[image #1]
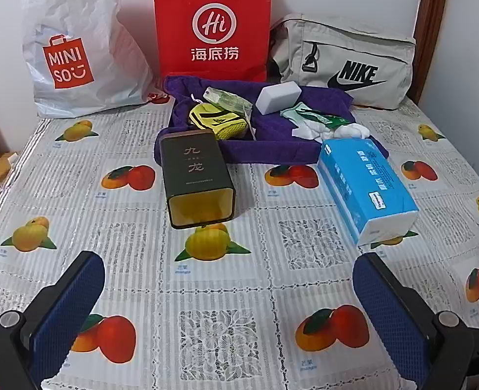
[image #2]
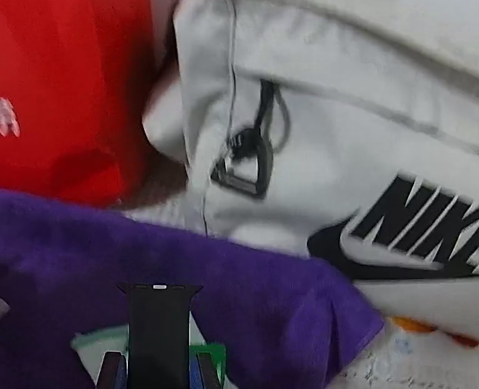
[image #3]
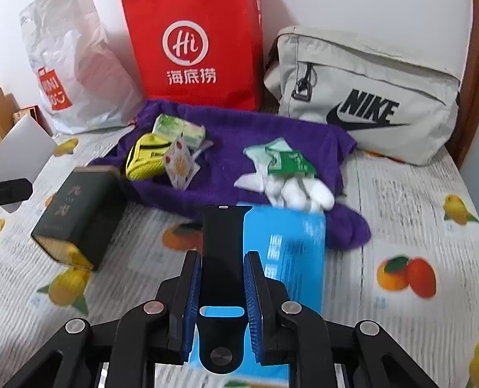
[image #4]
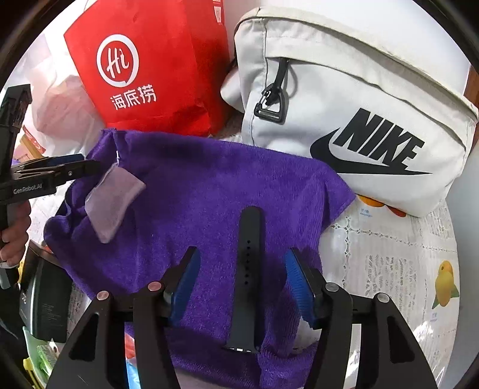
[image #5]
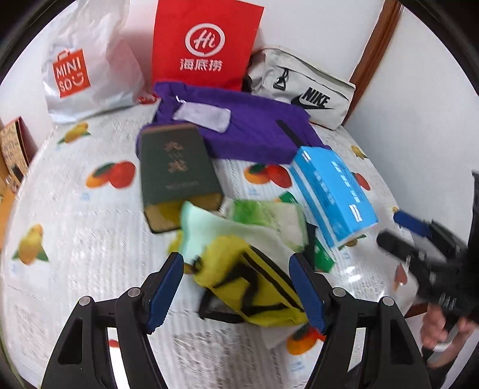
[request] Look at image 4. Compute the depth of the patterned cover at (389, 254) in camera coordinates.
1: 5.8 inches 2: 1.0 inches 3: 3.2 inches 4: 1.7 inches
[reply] 1
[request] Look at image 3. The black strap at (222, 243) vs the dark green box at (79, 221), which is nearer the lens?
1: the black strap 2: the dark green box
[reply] 1
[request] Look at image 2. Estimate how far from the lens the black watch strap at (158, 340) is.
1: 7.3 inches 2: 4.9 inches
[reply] 2
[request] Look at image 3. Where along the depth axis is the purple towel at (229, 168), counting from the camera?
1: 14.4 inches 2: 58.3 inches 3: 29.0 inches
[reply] 1
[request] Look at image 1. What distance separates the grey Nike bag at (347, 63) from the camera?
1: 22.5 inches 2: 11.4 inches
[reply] 1
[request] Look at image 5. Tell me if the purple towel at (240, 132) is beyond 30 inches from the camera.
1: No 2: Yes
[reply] 1
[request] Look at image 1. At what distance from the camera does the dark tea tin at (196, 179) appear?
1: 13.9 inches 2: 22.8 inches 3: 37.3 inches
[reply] 1
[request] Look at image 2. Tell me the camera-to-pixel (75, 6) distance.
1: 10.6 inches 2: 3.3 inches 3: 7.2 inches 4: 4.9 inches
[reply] 3
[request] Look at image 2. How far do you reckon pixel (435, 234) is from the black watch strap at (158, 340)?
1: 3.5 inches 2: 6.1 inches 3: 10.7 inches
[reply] 2
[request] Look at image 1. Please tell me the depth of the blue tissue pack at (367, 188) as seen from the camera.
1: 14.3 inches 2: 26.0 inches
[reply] 1
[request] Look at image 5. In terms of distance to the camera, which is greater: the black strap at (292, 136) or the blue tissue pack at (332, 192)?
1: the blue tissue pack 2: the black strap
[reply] 2
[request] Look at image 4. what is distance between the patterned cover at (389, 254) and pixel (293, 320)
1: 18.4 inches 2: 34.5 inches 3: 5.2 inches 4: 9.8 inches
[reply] 3
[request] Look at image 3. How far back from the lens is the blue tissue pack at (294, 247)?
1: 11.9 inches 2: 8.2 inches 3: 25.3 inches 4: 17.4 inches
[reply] 2
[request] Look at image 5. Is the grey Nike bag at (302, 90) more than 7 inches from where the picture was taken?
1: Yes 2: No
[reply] 1
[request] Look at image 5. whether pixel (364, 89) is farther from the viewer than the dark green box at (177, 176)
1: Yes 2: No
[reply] 1
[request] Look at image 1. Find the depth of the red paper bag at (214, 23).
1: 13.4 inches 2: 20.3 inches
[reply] 2
